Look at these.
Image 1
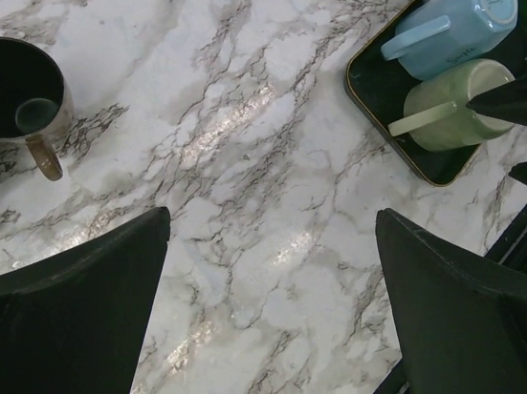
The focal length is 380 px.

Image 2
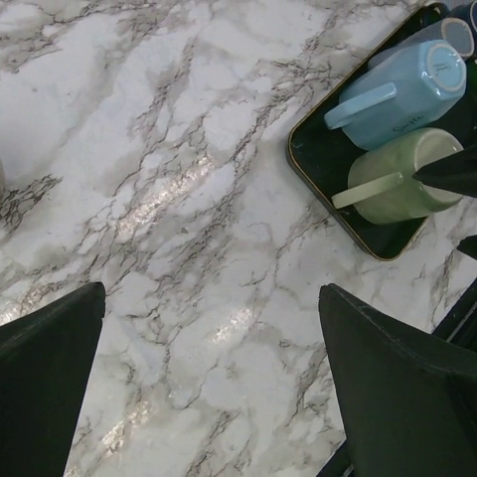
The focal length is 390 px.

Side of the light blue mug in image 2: right.
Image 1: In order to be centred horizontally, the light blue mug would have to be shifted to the left.
